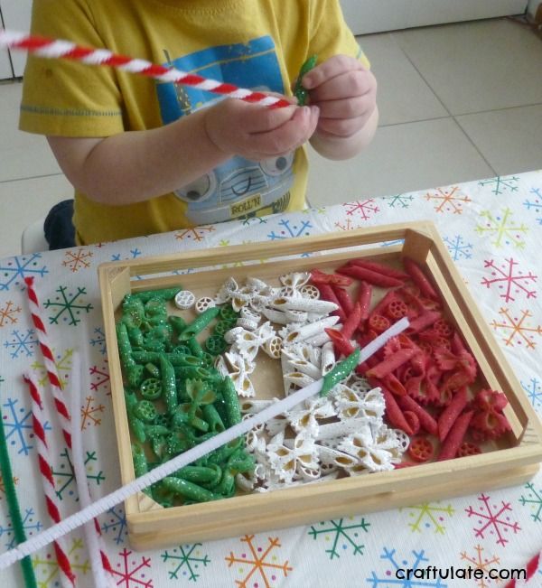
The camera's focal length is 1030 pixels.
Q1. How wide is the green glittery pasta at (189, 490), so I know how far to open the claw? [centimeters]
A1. 1.1

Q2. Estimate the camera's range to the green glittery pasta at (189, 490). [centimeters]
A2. 72.4

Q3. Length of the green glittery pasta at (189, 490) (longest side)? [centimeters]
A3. 4.2

